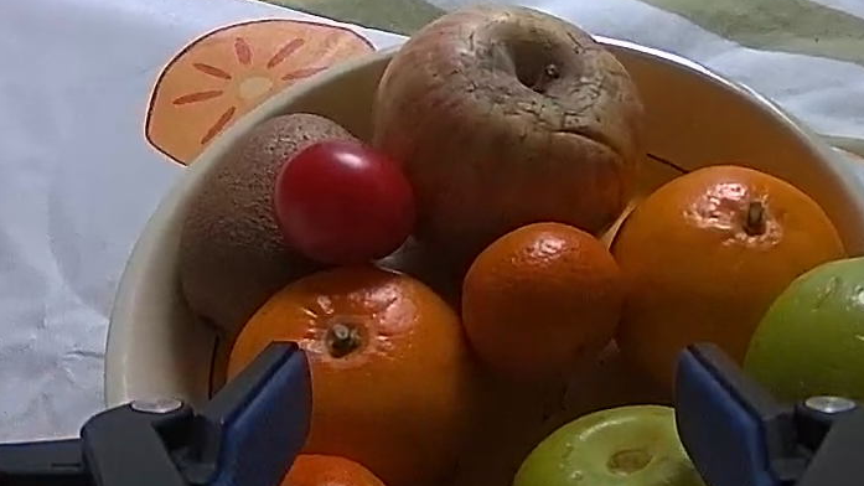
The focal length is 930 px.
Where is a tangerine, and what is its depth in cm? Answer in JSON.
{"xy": [709, 249], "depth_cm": 20.0}
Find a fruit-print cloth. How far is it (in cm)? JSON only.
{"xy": [70, 88], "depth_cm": 33.0}
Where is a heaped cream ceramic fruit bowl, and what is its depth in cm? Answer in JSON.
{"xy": [703, 122], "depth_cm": 26.6}
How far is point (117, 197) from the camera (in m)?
0.29
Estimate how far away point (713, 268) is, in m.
0.20
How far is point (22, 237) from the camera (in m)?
0.28
